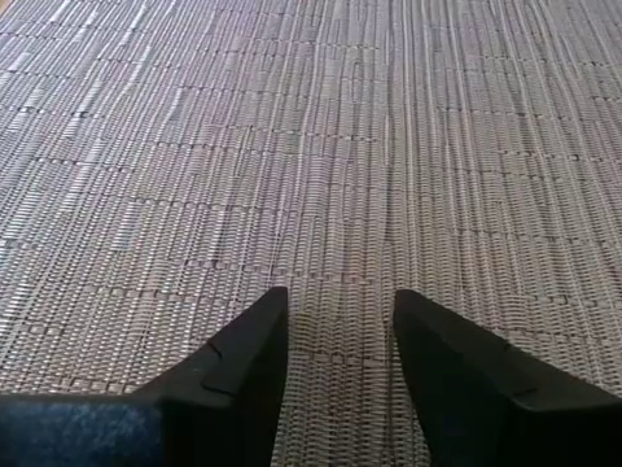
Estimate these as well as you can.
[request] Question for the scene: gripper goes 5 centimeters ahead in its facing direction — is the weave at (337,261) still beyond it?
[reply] No
